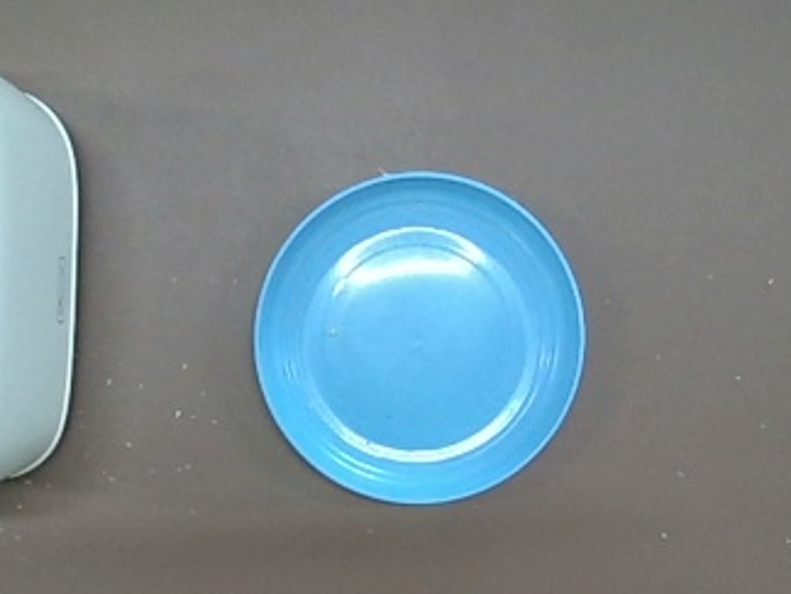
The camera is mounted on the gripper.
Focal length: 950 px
[request] width of the blue plate seen at (418, 341), in centimeters? Digits only.
[reply] 19.7
